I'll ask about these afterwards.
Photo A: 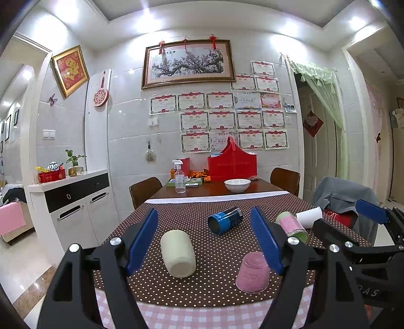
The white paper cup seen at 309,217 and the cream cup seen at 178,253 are 40.2 centimeters apart.
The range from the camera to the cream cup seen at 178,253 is 28.5 centimeters.
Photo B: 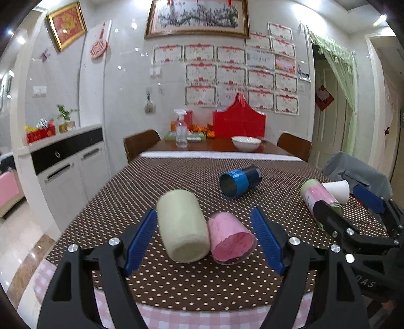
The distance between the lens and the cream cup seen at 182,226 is 19.8 centimeters.
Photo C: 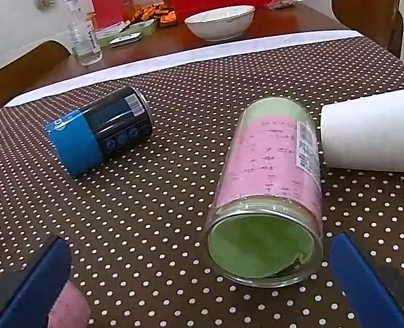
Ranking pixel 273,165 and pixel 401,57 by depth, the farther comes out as pixel 401,57.
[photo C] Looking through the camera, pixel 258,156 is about 19.7 centimeters away.
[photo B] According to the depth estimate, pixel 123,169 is 54.5 centimeters from the camera.
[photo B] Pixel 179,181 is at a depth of 47.9 centimeters.
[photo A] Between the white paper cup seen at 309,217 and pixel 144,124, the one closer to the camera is the white paper cup seen at 309,217.
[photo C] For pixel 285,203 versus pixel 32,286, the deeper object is pixel 285,203.
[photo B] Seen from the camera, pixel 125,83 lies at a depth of 117.1 centimeters.
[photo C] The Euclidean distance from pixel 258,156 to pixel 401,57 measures 145.8 centimeters.
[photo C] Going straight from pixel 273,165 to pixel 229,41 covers 57.7 centimeters.
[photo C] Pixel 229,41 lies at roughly 69.2 centimeters from the camera.
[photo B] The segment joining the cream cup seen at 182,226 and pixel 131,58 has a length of 157.2 centimeters.
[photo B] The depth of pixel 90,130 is 110.3 centimeters.
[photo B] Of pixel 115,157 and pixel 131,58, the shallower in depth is pixel 131,58.
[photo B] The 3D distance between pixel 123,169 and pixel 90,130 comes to 96.8 centimeters.
